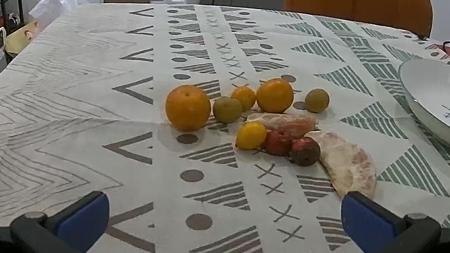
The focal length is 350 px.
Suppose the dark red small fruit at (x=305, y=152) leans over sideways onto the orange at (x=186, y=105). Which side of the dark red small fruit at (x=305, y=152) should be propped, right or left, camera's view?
Left
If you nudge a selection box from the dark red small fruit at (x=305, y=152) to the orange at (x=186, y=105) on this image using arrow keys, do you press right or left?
Left
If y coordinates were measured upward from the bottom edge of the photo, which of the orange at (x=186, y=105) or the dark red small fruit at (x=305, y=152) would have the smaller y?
The dark red small fruit
